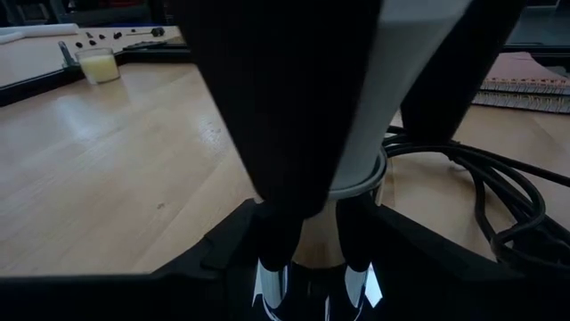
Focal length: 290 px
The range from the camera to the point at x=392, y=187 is 0.192 m.
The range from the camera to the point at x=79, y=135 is 0.275 m.
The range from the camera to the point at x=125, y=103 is 0.341 m.
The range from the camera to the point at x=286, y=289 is 0.098 m.
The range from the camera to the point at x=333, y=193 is 0.074 m.
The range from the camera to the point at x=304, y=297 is 0.097 m.
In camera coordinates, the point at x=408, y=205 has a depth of 0.177 m.
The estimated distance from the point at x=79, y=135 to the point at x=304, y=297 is 0.281 m.
